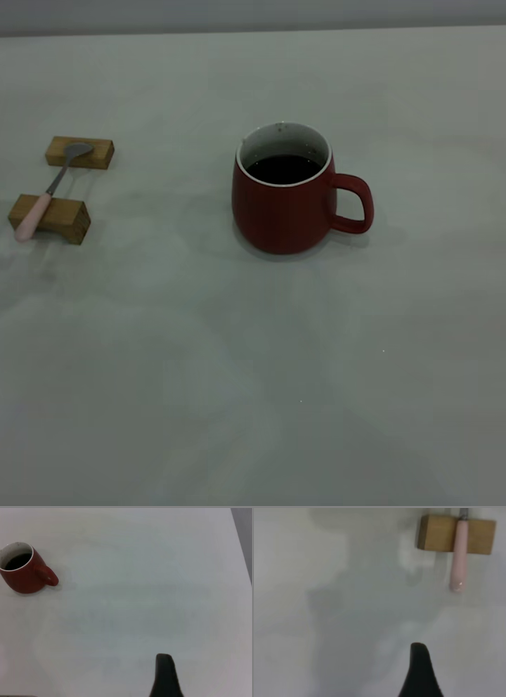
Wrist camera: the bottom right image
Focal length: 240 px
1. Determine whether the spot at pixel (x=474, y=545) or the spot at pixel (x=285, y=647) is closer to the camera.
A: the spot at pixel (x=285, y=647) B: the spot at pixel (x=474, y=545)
B
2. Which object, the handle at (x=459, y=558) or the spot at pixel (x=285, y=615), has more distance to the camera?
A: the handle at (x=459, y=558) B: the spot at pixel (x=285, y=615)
B
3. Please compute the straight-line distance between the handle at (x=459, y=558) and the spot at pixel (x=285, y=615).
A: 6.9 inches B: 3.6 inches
A
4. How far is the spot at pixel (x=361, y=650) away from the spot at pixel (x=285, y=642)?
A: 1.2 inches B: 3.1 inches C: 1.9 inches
B
